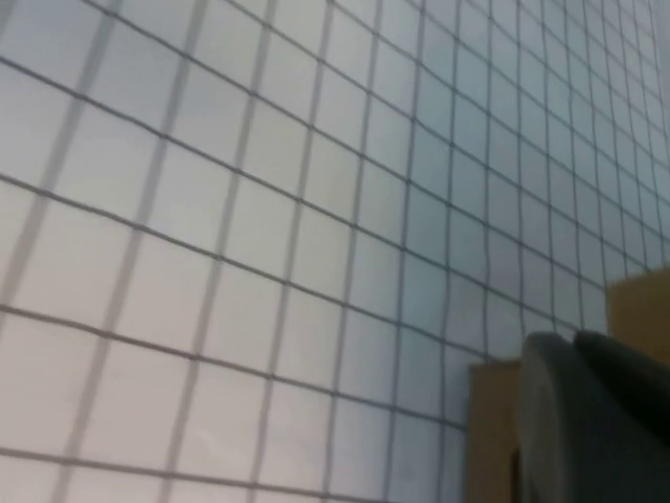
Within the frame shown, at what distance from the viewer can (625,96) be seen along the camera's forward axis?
76.7 centimetres

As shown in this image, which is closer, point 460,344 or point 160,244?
point 160,244

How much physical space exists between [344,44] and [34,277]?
0.866ft

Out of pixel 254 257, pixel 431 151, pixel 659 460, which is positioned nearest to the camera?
pixel 659 460

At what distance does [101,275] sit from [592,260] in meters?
0.47

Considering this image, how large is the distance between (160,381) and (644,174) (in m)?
0.65

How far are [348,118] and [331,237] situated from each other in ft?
0.29

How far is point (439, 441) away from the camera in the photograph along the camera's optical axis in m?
0.39

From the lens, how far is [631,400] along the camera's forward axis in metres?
0.09

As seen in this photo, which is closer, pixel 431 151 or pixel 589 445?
pixel 589 445

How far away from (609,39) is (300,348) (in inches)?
26.00

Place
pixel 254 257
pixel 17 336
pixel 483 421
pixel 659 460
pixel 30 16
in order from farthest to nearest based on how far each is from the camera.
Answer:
pixel 483 421
pixel 254 257
pixel 30 16
pixel 17 336
pixel 659 460

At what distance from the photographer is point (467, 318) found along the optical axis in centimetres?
44.0

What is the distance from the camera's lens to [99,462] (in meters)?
0.25

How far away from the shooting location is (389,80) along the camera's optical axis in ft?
1.48

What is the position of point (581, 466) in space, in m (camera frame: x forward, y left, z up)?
(0.074, -0.029, -0.024)

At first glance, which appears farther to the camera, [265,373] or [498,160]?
[498,160]

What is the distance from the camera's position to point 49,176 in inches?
10.42

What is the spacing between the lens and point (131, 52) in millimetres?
307

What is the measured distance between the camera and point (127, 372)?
0.27 metres

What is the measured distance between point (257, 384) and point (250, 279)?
2.07 inches

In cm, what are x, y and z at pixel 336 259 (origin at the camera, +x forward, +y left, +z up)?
(36.8, -0.6, 0.0)

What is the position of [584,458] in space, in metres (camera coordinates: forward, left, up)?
(0.075, -0.030, -0.024)
